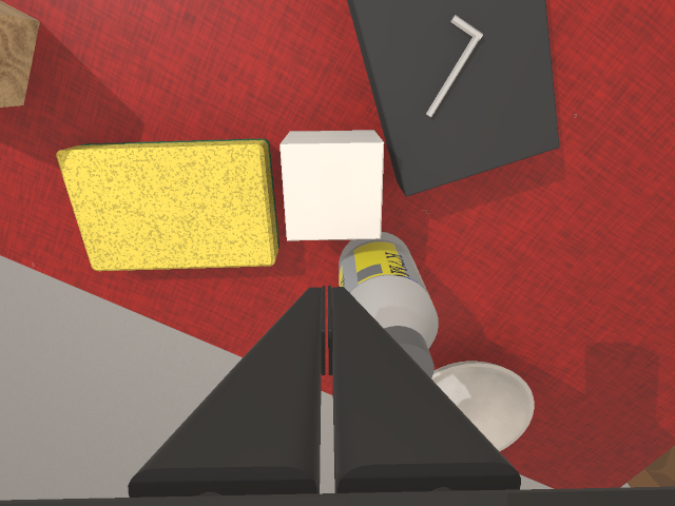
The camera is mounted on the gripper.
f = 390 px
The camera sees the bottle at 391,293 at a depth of nineteen centimetres.
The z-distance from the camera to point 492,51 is eighteen centimetres.
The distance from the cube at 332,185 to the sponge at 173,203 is nine centimetres.
